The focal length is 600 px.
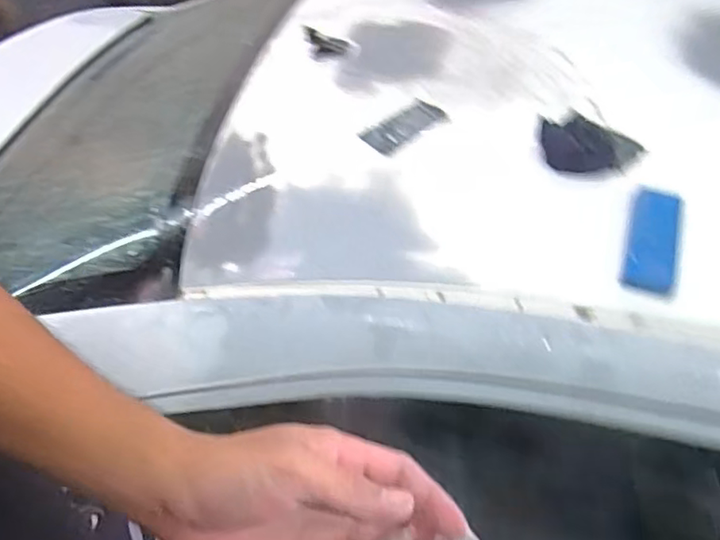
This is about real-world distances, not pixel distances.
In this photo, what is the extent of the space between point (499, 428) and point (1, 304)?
2.877ft

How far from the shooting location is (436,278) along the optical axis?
0.717 meters

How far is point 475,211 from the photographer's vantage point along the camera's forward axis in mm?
762

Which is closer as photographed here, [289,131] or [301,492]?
[301,492]

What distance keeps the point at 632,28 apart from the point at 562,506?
787 millimetres

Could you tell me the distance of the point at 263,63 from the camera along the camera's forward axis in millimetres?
1044

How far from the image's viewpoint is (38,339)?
336 mm

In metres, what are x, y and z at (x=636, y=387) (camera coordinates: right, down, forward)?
(0.292, 0.124, 0.650)

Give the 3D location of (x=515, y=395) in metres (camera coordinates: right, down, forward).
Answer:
(0.171, 0.139, 0.670)

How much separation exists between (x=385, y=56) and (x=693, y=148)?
19.29 inches

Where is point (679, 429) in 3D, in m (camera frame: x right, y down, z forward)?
(0.333, 0.166, 0.641)

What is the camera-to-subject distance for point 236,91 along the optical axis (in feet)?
3.445

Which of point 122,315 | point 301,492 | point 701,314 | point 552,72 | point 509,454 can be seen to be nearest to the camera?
point 301,492

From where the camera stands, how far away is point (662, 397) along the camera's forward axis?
645mm

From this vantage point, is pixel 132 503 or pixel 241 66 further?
pixel 241 66

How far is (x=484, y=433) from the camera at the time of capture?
3.472 ft

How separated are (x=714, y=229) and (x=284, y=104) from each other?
62.8cm

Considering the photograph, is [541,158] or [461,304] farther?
[541,158]

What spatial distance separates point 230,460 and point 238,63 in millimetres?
948

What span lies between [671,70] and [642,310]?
1.456 ft

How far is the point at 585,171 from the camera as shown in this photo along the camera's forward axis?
778mm

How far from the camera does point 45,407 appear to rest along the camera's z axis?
1.014 ft

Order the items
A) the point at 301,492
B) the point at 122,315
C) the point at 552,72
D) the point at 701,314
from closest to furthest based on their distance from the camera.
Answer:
the point at 301,492
the point at 701,314
the point at 122,315
the point at 552,72
